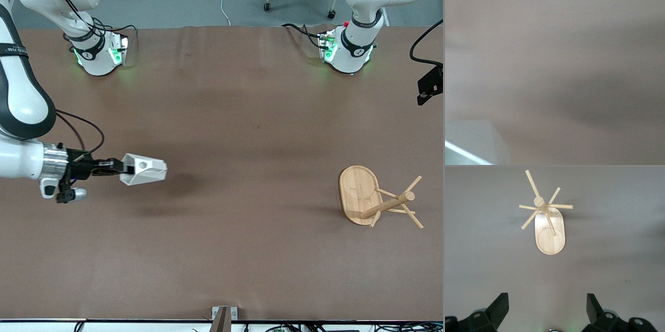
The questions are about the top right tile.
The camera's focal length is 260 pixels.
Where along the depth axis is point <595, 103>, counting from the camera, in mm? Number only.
413
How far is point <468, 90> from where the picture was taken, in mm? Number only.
672
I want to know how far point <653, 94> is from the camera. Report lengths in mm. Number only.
351
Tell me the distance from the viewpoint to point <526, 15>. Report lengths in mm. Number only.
468
